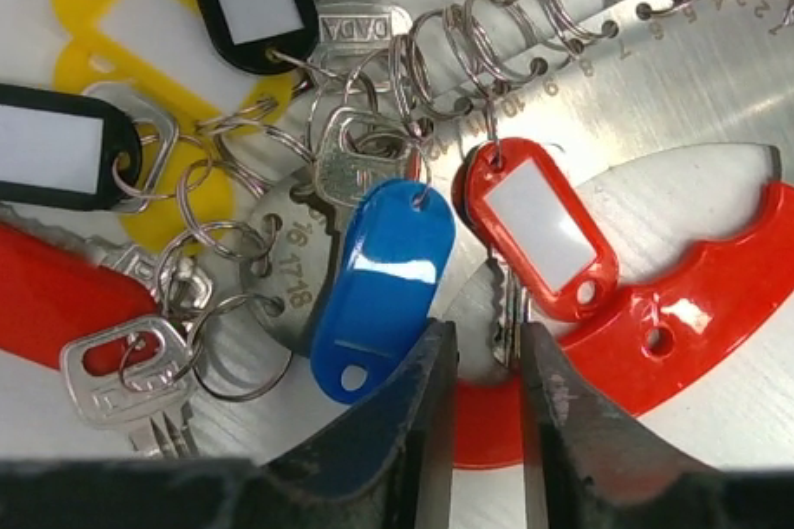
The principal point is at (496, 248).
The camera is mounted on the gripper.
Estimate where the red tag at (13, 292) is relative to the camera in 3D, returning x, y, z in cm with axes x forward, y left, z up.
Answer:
(12.8, 9.3, -0.8)
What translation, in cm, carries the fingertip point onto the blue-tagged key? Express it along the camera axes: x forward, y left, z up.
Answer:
(-0.8, 1.8, 2.1)
